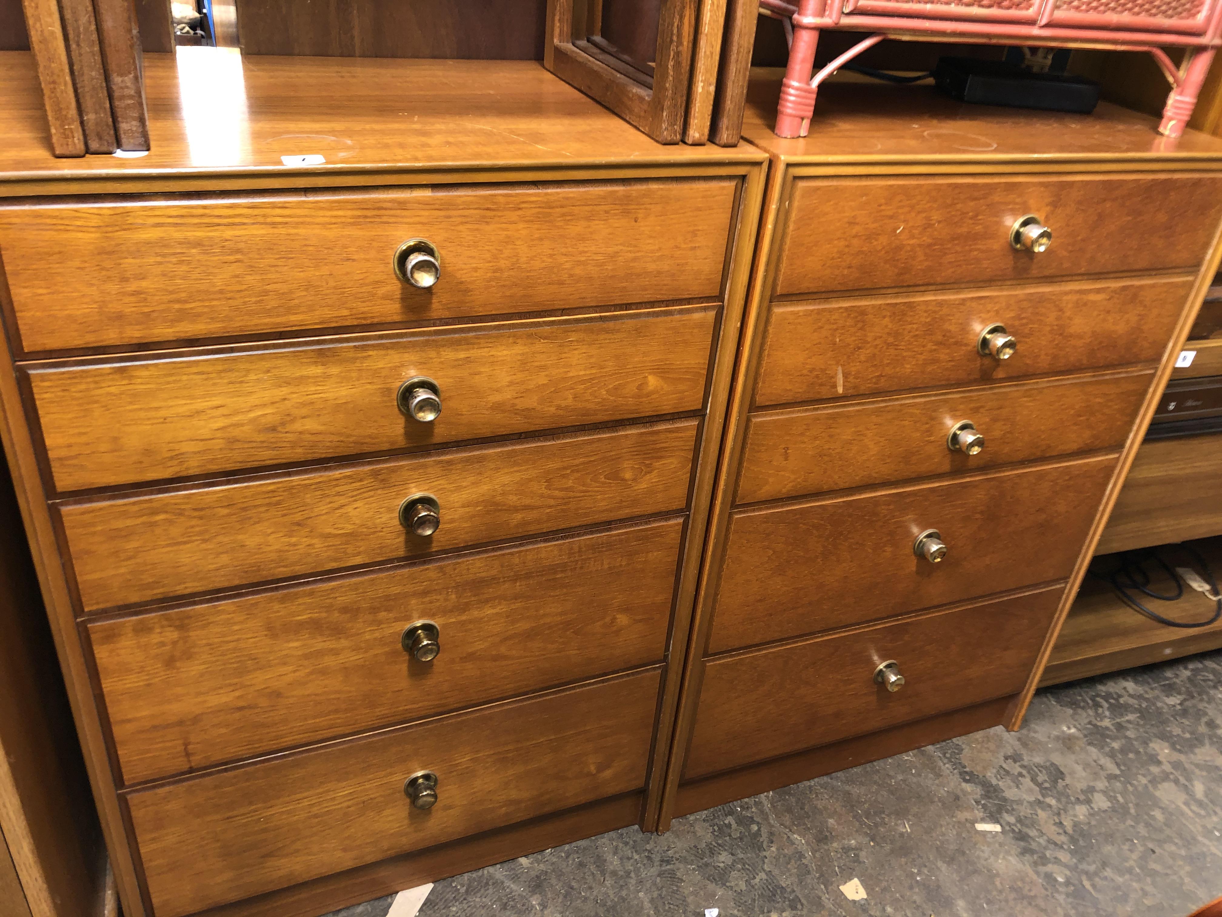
<question>how long the black electrical device @ column 1013, row 86 in real life
Reply in plain English.</question>
<answer>The length of the black electrical device @ column 1013, row 86 is about 0.2m.</answer>
<question>The wooden skirting edge @ column 836, row 756 vs the wooden drawer front @ column 362, row 398, which is nearer the lens? Reply in plain English.</question>
<answer>Of the wooden skirting edge @ column 836, row 756 and the wooden drawer front @ column 362, row 398, the lower depth value goes to the wooden drawer front.</answer>
<question>How long does the wooden drawer front @ column 362, row 398 measure from end to end? Reply in plain English.</question>
<answer>The longest measurement of the wooden drawer front @ column 362, row 398 is around 0.7m.</answer>
<question>How far do you reckon the wooden drawer front @ column 362, row 398 is from the wooden skirting edge @ column 836, row 756? Reply in plain English.</question>
<answer>Straight-line distance, the wooden drawer front @ column 362, row 398 to the wooden skirting edge @ column 836, row 756: 1.0m.</answer>
